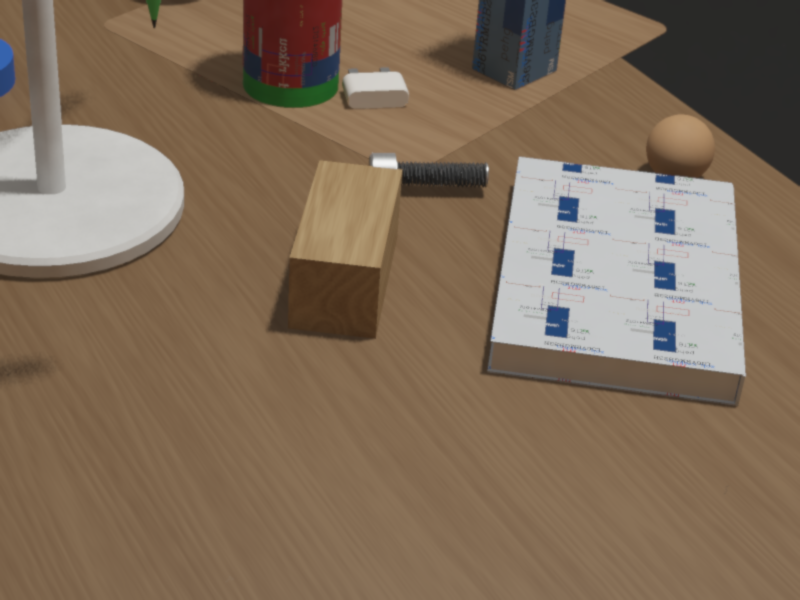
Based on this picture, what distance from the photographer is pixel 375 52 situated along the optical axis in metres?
1.127

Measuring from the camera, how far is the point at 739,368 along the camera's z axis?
818mm

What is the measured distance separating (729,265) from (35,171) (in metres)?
0.410

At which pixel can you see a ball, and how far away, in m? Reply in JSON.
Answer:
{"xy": [680, 147], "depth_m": 0.978}

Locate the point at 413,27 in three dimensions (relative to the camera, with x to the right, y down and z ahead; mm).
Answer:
(10, -200, 1164)

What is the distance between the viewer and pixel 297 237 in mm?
845

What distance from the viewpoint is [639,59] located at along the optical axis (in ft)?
8.497

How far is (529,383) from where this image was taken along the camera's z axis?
83.1cm

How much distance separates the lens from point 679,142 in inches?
38.51

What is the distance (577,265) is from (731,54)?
6.031 ft

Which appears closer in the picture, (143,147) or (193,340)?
(193,340)

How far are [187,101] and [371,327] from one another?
0.281 m

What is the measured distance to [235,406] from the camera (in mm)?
801

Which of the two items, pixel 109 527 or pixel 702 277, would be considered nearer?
pixel 109 527

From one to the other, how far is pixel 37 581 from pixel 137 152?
0.347 meters

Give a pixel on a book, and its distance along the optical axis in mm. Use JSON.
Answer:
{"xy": [621, 283], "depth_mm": 874}

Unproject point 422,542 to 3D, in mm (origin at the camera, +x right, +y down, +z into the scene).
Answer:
(10, 112, 730)

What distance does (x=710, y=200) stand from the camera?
952 millimetres

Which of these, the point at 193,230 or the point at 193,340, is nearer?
the point at 193,340
